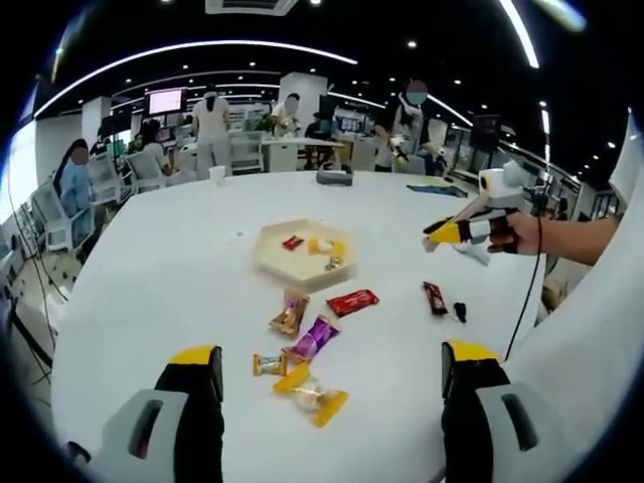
Give me the range from the camera to the white table seen at 151,272.
=> about 324mm
The dark brown bar seen at 435,298: more than 800mm from the lens or not? (Y/N)
=> N
From where this photo was taken, how far away is the red candy bar seen at 352,302?
=> about 331mm
Kindly provide the distance between the hexagonal tray seen at 304,256 and the red candy bar seen at 352,302.
=> about 152mm
Is the hexagonal tray seen at 304,256 at less than 190mm from the camera? (Y/N)
=> N
Could you tell me how far apart the white table seen at 151,272 and pixel 273,81 really are?
=> about 6374mm
Distance of pixel 351,410 from the lens?
=> about 193mm
